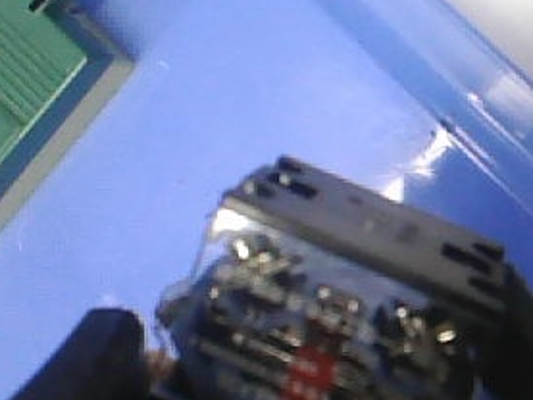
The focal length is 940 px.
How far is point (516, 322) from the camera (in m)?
0.110
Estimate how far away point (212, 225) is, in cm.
11.3
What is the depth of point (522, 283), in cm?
12.0
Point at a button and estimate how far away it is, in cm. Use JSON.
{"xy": [320, 347], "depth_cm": 10.8}
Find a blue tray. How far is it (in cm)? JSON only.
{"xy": [274, 18], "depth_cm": 26.6}
